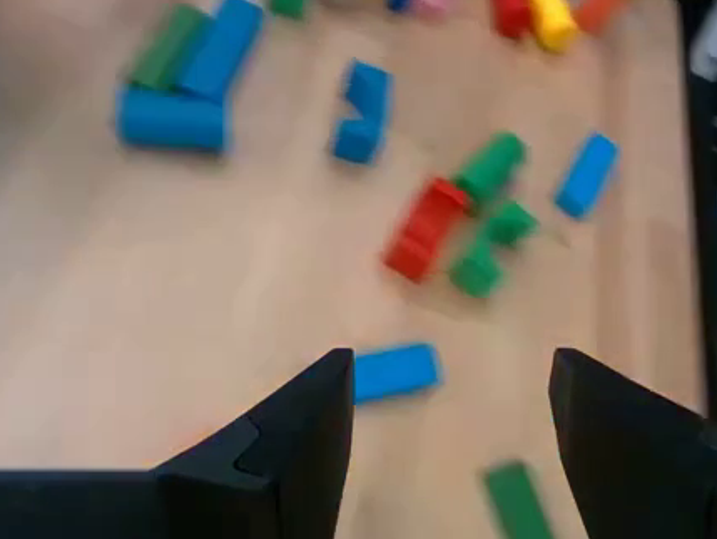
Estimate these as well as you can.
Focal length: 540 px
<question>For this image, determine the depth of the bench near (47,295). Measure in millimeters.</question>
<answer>291 millimeters</answer>
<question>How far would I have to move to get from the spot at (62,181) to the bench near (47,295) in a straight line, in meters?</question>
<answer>0.069 meters</answer>
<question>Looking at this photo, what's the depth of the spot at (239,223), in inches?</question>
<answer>13.1 inches</answer>
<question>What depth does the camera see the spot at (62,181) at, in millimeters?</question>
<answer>317 millimeters</answer>
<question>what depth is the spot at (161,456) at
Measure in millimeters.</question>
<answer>274 millimeters</answer>
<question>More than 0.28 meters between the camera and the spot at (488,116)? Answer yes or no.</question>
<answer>Yes</answer>
